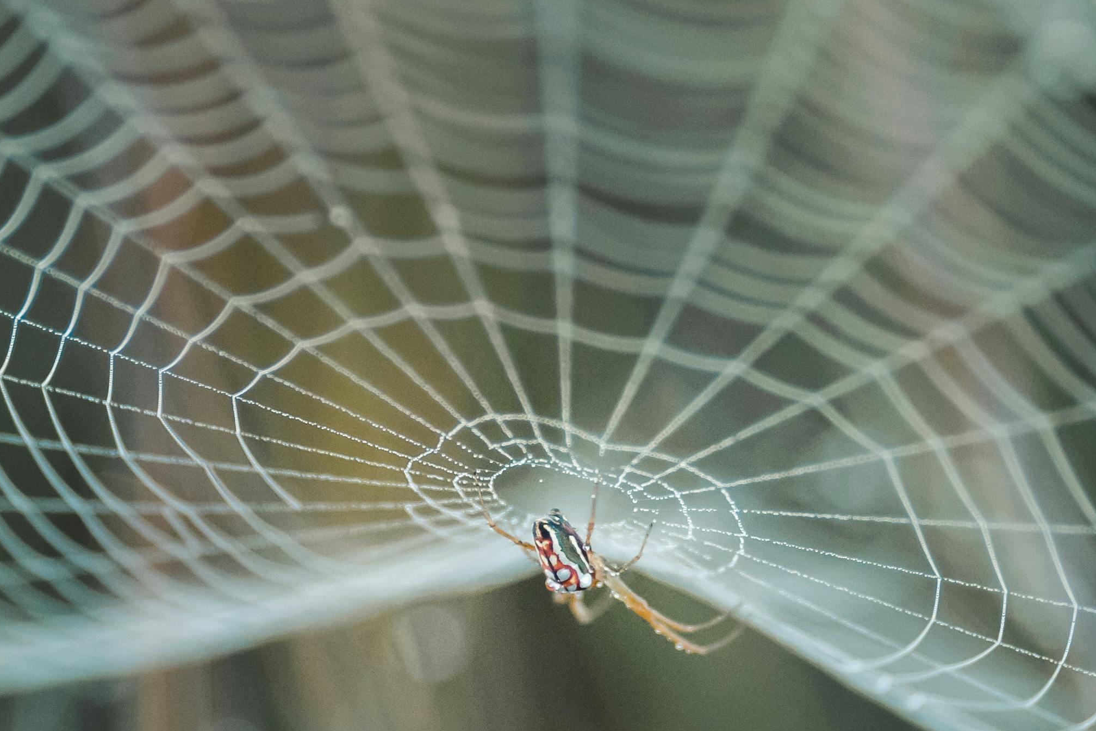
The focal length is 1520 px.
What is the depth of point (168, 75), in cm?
7.8
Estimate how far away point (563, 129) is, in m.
0.077
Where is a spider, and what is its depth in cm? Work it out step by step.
Location: (595, 571)
Edge pixels: (477, 502), (716, 651)
Size in pixels = sqrt((716 - 477)^2 + (651 - 502)^2) = 282 px
Actual size: about 1.4 cm
Distance from the camera = focal length * actual size / size in pixels = 1520 * 1.4 / 282 = 7.5 cm
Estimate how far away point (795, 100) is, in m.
0.076
